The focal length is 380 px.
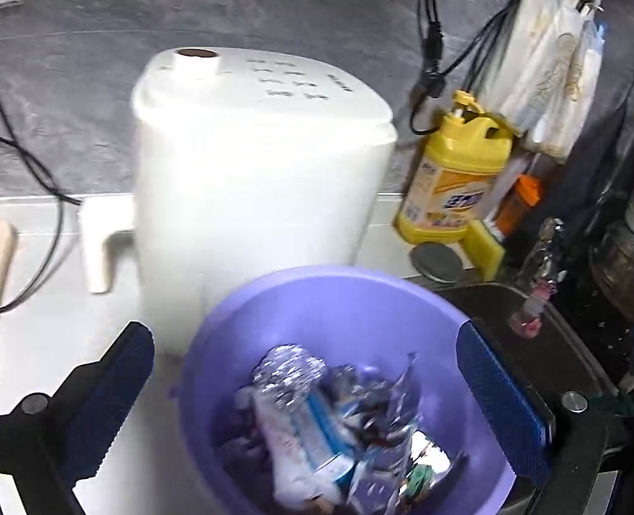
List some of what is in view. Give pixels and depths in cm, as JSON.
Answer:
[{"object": "purple bin", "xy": [234, 316], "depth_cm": 21.6}, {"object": "white appliance", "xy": [253, 168], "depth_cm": 22.5}]

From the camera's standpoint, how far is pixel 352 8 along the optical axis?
381 millimetres

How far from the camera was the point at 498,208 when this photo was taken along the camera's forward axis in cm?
69.2

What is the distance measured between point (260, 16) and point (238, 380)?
0.365 metres

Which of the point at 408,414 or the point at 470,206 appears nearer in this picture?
the point at 408,414

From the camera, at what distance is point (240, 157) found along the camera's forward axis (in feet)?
0.716

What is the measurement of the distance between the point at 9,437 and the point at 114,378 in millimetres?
34

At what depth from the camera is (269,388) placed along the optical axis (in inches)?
10.30

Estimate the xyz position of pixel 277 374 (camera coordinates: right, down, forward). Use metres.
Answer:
(-0.028, 0.084, 0.265)

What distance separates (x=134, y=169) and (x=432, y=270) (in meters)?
0.430

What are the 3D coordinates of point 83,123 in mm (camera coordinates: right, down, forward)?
(-273, -151, 365)

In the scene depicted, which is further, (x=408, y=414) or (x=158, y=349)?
(x=158, y=349)

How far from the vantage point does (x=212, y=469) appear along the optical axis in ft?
0.473

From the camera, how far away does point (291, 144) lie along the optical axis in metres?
0.224

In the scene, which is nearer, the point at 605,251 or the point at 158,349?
the point at 158,349

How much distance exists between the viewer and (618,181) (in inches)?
19.41

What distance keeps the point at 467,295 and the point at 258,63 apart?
1.407 ft

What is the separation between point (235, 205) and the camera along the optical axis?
23.8 centimetres
